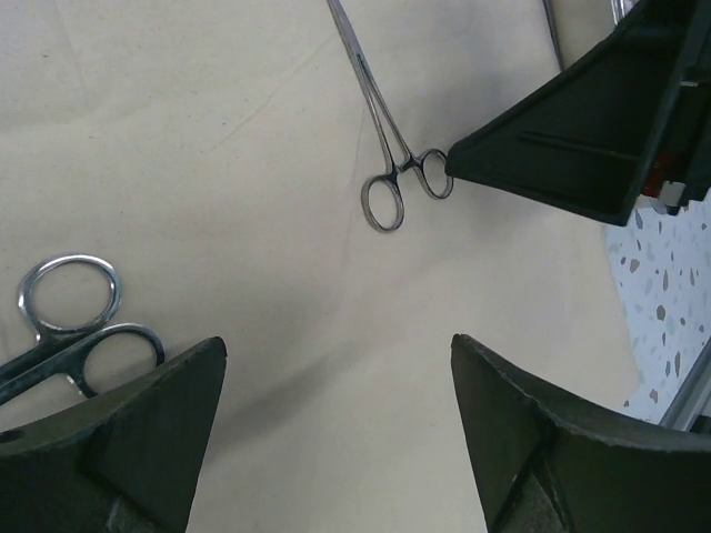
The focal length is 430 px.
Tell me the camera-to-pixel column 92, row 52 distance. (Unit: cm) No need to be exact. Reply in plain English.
The camera is 14 centimeters from pixel column 92, row 52.
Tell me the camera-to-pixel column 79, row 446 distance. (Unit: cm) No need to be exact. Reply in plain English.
The camera is 7 centimeters from pixel column 79, row 446.
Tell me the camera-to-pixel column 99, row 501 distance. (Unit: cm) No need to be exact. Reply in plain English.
The camera is 7 centimeters from pixel column 99, row 501.
